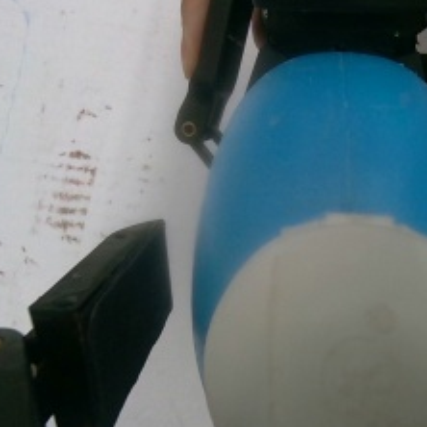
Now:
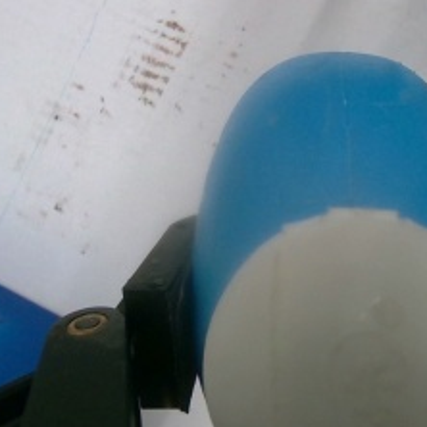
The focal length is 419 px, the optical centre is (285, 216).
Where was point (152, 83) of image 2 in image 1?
[71, 219]
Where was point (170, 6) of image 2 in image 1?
[69, 137]
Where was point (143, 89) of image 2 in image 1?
[63, 227]
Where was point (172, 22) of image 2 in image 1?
[75, 151]
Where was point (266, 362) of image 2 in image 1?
moved
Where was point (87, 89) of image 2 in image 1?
[5, 243]
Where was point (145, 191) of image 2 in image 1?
hidden
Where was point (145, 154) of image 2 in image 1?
hidden
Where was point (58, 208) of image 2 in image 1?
hidden
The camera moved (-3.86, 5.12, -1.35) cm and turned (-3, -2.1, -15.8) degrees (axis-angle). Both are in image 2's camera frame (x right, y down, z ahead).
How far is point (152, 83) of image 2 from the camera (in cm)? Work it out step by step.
In image 1: (71, 219)
Lens distortion: small
With the camera's turn undone = (71, 219) rotated by (3, 2.1, 15.8) degrees = (99, 142)
Parallax in y = 142 - 83 = 59 px
Pixels from centre = 142 - 216 = -74 px
Depth = (focal length * move down - pixels from centre * move ahead) / parallax = (419 * 5.12 - (-74) * (-1.35)) / 59 = (2145.28 - 99.9) / 59 = 2045.38 / 59 = 34.7 cm
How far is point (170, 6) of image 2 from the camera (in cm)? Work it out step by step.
In image 1: (69, 137)
Lens distortion: small
With the camera's turn undone = (69, 137) rotated by (3, 2.1, 15.8) degrees = (117, 62)
Parallax in y = 62 - 6 = 56 px
Pixels from centre = 62 - 216 = -154 px
Depth = (focal length * move down - pixels from centre * move ahead) / parallax = (419 * 5.12 - (-154) * (-1.35)) / 56 = (2145.28 - 207.9) / 56 = 1937.38 / 56 = 34.6 cm
